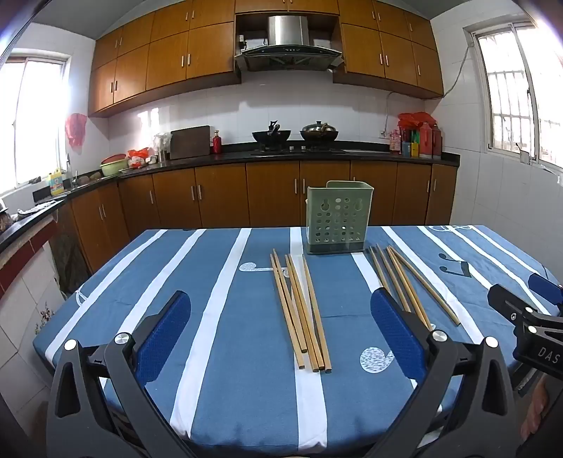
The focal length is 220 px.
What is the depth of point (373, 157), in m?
1.47
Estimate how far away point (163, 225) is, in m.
1.59
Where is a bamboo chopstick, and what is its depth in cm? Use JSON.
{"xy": [308, 274], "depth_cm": 38.1}
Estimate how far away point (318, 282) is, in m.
0.36
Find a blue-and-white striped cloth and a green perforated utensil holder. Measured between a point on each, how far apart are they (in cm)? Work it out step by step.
Blue-and-white striped cloth: at (231, 387), depth ≈ 18.3 cm
Green perforated utensil holder: at (339, 207), depth ≈ 41.3 cm
Gap in the image plane ≈ 26.8 cm
Depth gap = 41.3 - 18.3 = 23.0 cm
Total distance = sqrt(gap in the image plane^2 + depth gap^2) = sqrt(26.8^2 + 23.0^2) = 35.3 cm
